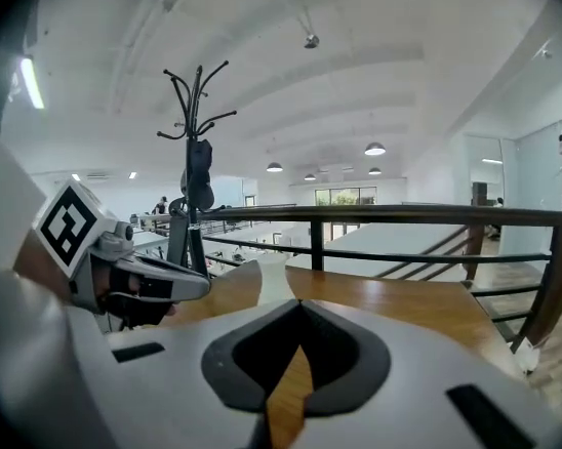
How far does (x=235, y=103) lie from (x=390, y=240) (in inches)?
171.96

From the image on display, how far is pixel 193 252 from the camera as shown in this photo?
24.40 inches

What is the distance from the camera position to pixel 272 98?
3.076 meters

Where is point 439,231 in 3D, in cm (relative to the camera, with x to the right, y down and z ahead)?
(192.4, 8.2, 132.1)

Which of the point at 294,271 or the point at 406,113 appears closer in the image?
the point at 294,271

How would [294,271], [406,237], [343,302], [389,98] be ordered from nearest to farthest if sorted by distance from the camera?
[343,302]
[294,271]
[406,237]
[389,98]

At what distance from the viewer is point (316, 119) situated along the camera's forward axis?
3.690 metres

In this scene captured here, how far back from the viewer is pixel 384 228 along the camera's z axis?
1738mm

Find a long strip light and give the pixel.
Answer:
[30,82]

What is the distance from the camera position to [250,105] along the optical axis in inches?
129.22

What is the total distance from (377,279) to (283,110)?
4.337 meters

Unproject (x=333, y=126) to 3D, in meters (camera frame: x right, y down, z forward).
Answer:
(1.484, -2.885, 3.894)

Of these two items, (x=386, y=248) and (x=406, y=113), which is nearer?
(x=386, y=248)

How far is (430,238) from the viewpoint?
138.7 cm

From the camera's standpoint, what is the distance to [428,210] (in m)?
0.455

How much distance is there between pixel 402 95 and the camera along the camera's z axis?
2.189 m

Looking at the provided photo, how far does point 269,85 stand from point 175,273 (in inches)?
156.08

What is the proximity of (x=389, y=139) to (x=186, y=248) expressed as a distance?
5.756m
